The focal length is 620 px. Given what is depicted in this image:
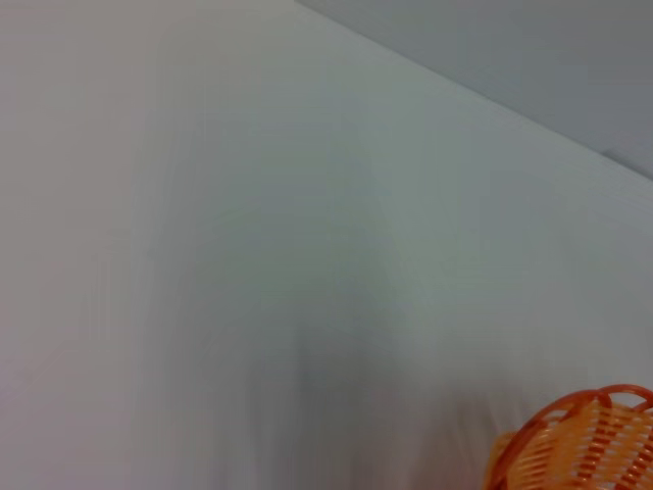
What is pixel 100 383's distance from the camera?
0.174 metres

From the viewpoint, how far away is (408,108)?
0.341m

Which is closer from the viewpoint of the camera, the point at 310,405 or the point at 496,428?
the point at 310,405

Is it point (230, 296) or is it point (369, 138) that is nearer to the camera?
point (230, 296)

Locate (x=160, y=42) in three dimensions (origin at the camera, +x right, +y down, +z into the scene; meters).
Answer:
(-0.063, -0.082, 0.250)

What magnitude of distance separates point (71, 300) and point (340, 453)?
9.9cm

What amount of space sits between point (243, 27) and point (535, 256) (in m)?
0.197

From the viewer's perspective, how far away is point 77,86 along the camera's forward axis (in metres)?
0.217

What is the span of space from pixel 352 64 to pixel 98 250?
0.614 feet

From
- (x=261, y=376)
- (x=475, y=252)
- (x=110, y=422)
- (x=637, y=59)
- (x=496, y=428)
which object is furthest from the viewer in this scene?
(x=637, y=59)

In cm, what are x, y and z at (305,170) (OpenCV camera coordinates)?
(-0.6, -3.3, 26.6)

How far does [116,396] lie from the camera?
175 millimetres

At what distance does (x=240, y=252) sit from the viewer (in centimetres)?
22.4

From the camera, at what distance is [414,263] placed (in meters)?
0.280

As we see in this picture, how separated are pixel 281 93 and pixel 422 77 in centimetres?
12.0

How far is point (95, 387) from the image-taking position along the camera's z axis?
0.172m

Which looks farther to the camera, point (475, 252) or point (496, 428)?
point (475, 252)

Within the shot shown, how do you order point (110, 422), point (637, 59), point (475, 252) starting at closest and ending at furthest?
point (110, 422), point (475, 252), point (637, 59)

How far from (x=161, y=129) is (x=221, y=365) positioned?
9.1cm

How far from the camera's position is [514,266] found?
32.9cm

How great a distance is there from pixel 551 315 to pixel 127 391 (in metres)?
0.231

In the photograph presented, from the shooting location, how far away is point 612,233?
1.384 ft

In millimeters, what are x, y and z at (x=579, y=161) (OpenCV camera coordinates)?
(184, -61, 444)
